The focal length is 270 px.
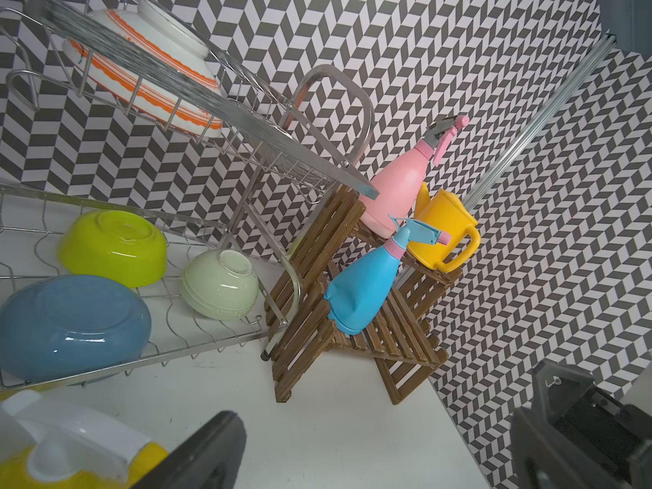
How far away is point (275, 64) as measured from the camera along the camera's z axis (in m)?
0.502

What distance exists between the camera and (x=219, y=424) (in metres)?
0.085

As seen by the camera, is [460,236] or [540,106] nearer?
[460,236]

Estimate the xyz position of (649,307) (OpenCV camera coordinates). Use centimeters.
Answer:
(67.2, 12.1, 50.6)

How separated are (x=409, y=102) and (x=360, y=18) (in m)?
0.194

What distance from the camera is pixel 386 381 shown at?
0.621m

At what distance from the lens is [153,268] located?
0.416m

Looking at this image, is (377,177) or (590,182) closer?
(377,177)

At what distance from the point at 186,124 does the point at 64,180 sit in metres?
0.373

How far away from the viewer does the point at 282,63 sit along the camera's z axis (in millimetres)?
504

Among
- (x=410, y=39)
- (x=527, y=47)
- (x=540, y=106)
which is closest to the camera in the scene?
(x=410, y=39)

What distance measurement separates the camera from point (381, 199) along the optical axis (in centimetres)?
39.9

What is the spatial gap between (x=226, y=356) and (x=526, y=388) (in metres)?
0.702

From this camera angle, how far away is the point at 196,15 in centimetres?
43.8

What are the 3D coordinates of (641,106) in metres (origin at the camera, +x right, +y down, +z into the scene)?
(0.758, -0.313, 0.606)

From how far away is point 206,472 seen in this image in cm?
7.6

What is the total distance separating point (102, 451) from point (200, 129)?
9.94 inches

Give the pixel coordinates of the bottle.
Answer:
[49, 465]
